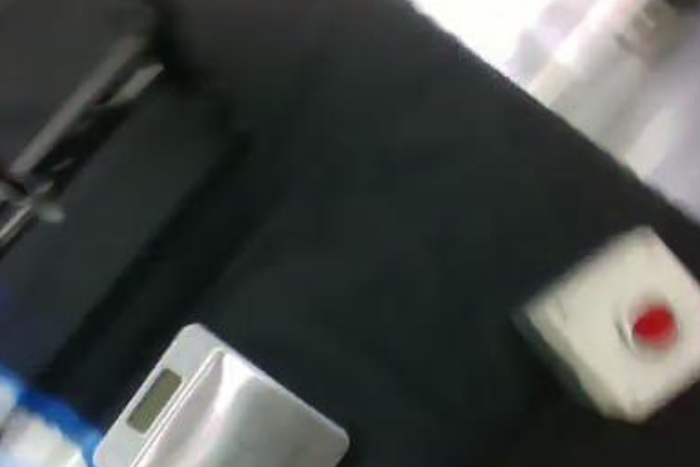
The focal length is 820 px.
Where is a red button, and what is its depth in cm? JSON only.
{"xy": [653, 327], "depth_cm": 45.4}
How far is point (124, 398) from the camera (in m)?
0.492
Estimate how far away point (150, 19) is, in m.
0.521
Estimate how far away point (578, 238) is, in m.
0.489
